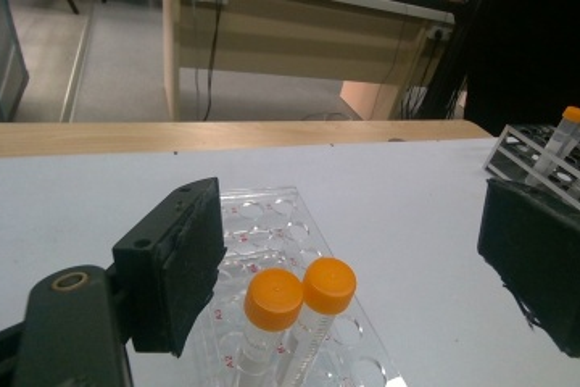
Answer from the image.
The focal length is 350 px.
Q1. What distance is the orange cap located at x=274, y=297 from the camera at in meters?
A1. 0.125

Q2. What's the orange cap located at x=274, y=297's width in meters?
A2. 0.020

